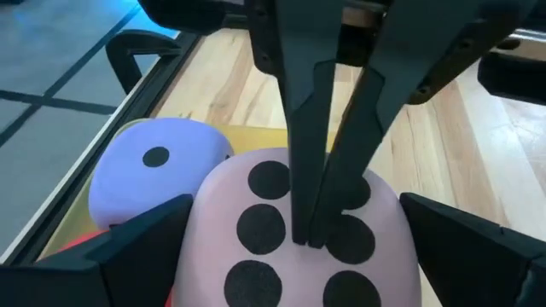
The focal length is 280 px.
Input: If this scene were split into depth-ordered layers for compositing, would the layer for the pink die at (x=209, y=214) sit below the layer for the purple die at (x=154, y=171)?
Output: No.
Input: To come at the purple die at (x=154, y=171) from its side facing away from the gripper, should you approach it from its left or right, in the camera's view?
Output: Left.
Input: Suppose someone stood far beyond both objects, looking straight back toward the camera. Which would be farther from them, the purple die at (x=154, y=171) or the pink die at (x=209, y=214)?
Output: The pink die.
